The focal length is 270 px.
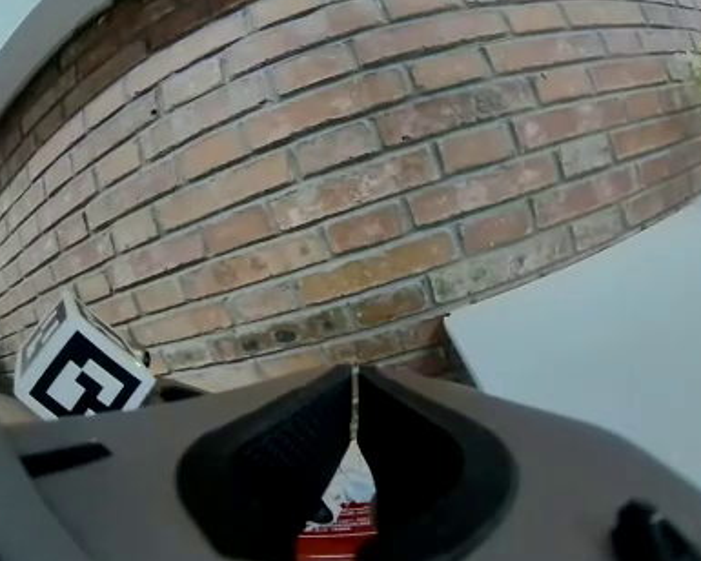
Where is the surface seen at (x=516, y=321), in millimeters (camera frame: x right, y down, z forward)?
(207, 57, 319)

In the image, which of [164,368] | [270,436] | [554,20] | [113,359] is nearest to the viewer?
[270,436]

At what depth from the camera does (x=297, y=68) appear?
304mm

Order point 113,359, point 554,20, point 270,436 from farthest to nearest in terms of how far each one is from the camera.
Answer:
point 554,20
point 113,359
point 270,436

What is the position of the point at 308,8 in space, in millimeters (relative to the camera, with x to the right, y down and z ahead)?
(-62, -380, 273)

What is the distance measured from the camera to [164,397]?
0.212 metres

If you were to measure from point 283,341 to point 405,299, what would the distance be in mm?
200

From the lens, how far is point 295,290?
405mm

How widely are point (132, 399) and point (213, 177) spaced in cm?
31.9

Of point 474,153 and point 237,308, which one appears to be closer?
point 474,153

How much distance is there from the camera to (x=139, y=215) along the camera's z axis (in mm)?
382

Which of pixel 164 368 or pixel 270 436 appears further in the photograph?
pixel 164 368

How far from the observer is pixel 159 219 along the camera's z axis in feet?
1.251

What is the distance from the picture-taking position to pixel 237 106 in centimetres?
32.4

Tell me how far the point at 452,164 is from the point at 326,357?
0.344m

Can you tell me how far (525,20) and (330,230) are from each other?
44.4 cm

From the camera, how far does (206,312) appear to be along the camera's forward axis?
0.425m

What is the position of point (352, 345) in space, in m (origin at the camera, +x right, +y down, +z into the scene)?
(0.003, 0.100, 0.429)

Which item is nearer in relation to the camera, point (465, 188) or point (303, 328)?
point (465, 188)

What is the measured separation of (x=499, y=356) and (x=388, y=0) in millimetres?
486

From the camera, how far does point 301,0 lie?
269 mm

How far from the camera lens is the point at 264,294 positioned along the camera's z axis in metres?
0.409

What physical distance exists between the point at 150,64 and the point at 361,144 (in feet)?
1.252
